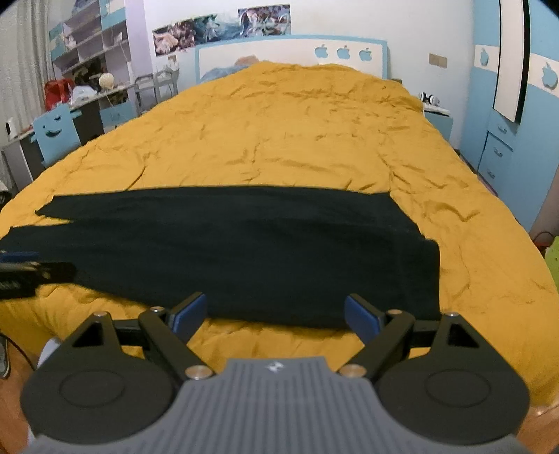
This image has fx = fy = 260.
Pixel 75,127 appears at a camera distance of 170.7 cm.
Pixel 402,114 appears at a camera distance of 107.2 cm.
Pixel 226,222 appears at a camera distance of 40.1 cm.
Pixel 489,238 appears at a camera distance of 36.7 cm.
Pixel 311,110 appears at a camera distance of 105.0 cm.
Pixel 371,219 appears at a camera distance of 42.8 cm.
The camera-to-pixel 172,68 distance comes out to 183.6 cm.
